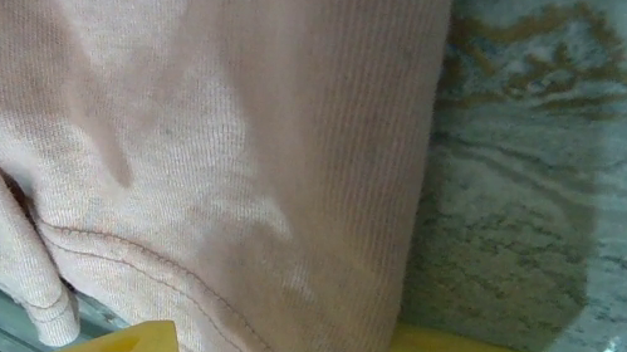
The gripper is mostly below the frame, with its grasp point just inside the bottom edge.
In the wrist view, the vertical jog that puts the tool tip in line with the cloth at <152, 69> is 5.0 cm up.
Projected onto the approach axis, the distance from the fingertips to the cloth at <152, 69> comes to 1.2 cm.
Aligning the TCP with the cloth at <152, 69> requires a shift to the left.
